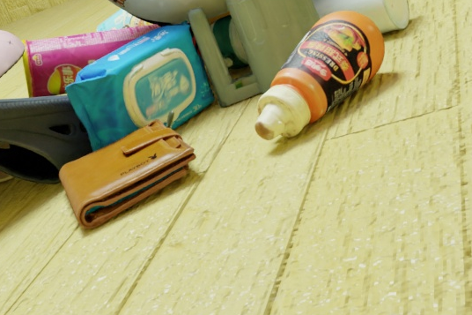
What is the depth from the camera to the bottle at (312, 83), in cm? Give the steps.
Edges: (255, 130), (378, 30)
Actual size parallel to the image plane ~ 13.0 cm
Apparent size = sqrt((378 - 255)**2 + (130 - 30)**2) = 159 px
Focal length ~ 810 px
Depth = focal length * actual size / apparent size = 810 * 13.0 / 159 = 66.2 cm
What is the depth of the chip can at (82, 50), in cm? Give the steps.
Edges: (25, 49), (167, 29)
Actual size parallel to the image plane ~ 17.0 cm
Apparent size = sqrt((167 - 25)**2 + (49 - 29)**2) = 143 px
Depth = focal length * actual size / apparent size = 810 * 17.0 / 143 = 96.3 cm
